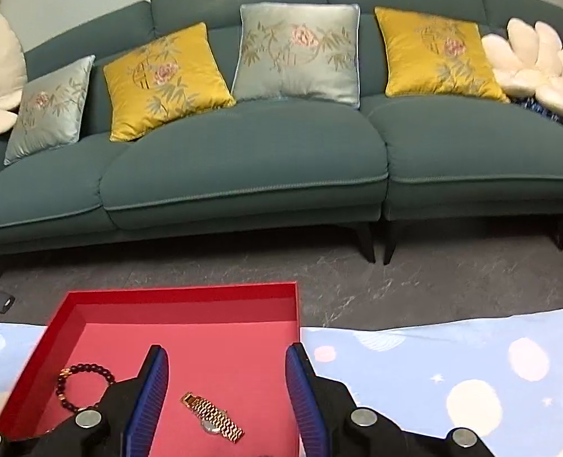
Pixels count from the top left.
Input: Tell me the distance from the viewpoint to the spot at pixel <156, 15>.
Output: ~117.5 centimetres
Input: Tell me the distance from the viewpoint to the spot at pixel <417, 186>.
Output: ~74.3 centimetres
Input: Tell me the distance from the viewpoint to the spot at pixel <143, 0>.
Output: ~116.5 centimetres
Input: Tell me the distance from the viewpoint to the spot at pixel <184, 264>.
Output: ~105.2 centimetres
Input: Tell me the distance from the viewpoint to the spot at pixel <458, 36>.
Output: ~95.6 centimetres
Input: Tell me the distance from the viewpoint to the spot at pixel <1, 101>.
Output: ~111.5 centimetres
